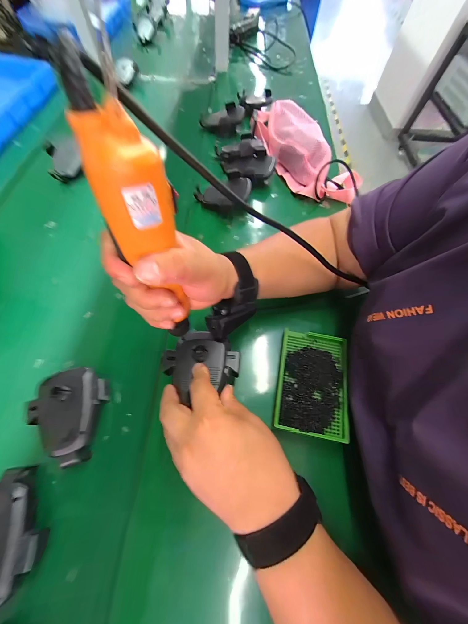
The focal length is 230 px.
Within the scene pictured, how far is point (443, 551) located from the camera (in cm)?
15.1

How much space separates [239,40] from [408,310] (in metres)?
1.24

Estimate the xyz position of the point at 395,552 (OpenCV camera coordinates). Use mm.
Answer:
(132, 196, 188)

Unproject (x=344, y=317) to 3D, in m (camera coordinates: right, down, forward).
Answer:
(0.179, 0.009, 0.372)

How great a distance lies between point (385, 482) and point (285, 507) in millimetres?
110

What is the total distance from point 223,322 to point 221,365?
0.180 feet

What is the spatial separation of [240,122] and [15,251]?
1.973ft

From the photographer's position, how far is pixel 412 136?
1.75 meters

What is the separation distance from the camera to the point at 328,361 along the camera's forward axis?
1.078 ft

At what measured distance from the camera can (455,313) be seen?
0.602 ft

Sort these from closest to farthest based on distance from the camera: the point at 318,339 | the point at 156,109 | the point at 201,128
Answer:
the point at 318,339 < the point at 201,128 < the point at 156,109

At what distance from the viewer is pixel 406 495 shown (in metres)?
0.19

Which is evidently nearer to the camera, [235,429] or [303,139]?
[235,429]

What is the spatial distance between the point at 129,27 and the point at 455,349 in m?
1.37

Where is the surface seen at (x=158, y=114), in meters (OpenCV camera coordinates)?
(-0.272, -0.714, 0.832)

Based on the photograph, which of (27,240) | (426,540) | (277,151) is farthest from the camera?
(277,151)

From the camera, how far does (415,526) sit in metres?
0.17

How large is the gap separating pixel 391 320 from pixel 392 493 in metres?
0.15

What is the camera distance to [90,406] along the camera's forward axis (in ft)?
0.98

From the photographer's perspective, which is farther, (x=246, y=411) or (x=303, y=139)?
(x=303, y=139)

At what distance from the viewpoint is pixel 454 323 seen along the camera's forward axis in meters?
0.18

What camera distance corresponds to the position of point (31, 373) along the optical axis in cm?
50.8
